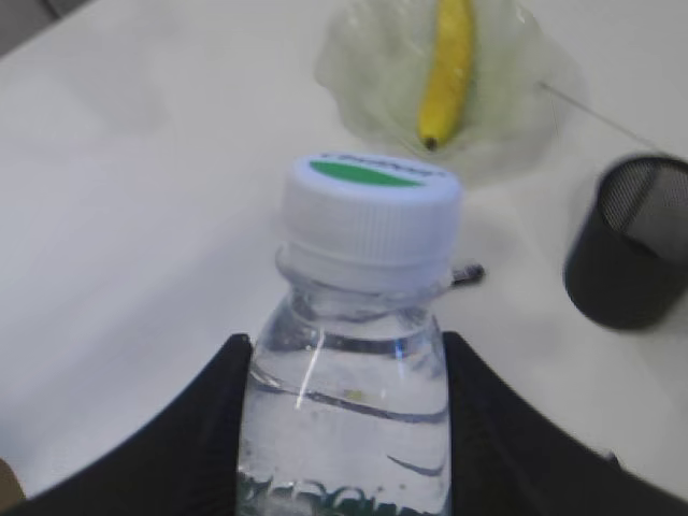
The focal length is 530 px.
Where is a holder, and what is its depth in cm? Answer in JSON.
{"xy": [630, 259], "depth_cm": 33.8}
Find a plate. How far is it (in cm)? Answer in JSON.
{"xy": [355, 53], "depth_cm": 57.2}
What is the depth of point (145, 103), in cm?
58.9
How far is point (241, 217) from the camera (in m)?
0.502
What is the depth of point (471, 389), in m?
0.090
